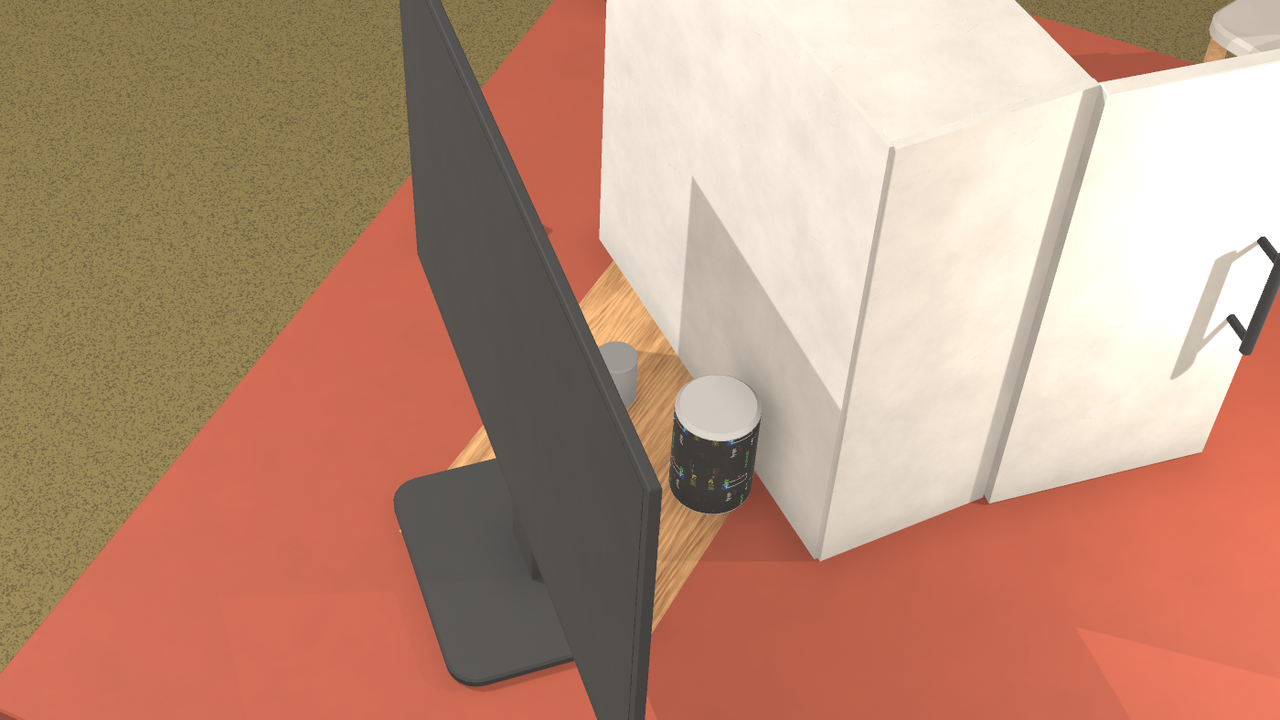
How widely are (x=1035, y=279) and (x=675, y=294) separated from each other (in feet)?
1.262

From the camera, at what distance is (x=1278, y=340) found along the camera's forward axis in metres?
1.806

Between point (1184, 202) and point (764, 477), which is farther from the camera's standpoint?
point (764, 477)

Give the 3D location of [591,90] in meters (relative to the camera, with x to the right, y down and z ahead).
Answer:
(-0.053, -0.292, 2.017)

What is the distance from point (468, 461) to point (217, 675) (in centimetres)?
29.6

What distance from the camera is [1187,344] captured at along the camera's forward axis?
1.567m

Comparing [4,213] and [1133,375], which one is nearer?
[1133,375]

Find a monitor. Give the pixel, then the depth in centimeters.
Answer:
[527,417], 137.2 centimeters

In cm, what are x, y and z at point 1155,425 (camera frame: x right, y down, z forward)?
(45.5, 5.8, 164.5)

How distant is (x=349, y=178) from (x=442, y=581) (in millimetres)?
1654

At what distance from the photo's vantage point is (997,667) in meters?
1.542

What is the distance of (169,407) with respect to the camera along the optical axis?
9.070 ft

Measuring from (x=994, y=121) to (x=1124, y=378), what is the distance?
1.245ft

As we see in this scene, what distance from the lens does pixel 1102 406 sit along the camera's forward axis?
1.595 m

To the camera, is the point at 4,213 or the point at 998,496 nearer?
the point at 998,496

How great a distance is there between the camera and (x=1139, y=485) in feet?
5.505

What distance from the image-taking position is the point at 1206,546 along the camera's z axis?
5.363ft

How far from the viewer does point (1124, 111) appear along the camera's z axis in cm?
132.3
